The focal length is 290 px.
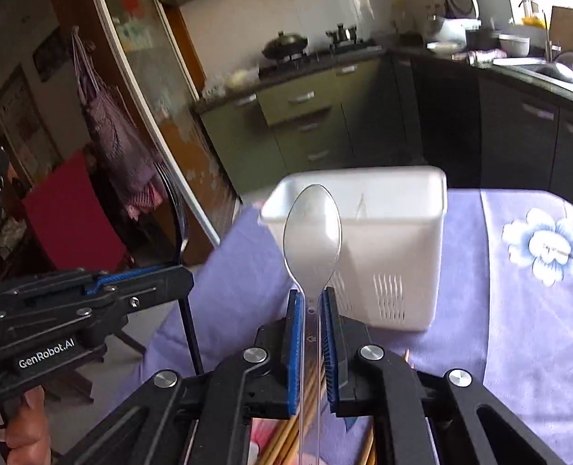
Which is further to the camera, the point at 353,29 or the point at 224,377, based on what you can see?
the point at 353,29

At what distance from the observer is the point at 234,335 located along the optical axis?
0.343 m

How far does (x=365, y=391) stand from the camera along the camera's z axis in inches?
2.70

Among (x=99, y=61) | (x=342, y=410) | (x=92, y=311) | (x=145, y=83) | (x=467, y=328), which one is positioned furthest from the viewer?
(x=145, y=83)

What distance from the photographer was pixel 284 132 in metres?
1.776

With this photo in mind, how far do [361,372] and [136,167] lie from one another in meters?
1.372

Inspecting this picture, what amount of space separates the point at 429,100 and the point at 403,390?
155.5 cm

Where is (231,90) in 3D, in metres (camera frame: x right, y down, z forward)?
(-0.382, -0.943, 1.716)

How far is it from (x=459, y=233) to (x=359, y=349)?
33.4 centimetres

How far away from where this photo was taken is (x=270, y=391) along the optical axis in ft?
0.230

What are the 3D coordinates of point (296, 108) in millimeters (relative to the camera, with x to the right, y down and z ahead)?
(51, -736, 1593)

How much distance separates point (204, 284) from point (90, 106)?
111.4 centimetres

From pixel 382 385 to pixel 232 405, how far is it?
40 millimetres

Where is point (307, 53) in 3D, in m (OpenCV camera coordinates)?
(0.136, -1.369, 1.879)

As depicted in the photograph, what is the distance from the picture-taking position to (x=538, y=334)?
19.2cm

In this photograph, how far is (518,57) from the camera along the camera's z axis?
704 mm

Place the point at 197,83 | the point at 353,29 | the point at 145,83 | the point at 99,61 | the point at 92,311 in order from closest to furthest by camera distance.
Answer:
the point at 92,311, the point at 99,61, the point at 145,83, the point at 353,29, the point at 197,83

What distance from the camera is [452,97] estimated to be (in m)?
1.000

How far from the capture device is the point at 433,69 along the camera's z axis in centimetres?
104.2

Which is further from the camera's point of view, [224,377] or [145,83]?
[145,83]

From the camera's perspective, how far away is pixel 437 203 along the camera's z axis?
0.563 feet

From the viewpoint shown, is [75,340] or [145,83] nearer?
[75,340]

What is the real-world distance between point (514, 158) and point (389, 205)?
2.909ft
